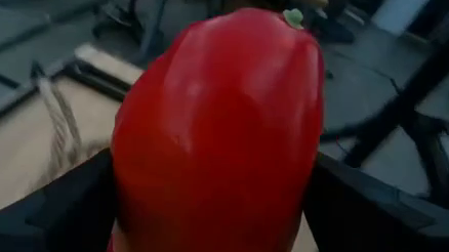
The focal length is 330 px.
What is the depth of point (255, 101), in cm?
7.8
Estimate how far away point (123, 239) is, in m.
0.097
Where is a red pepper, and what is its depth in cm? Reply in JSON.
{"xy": [217, 128], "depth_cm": 7.8}
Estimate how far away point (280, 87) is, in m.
0.080
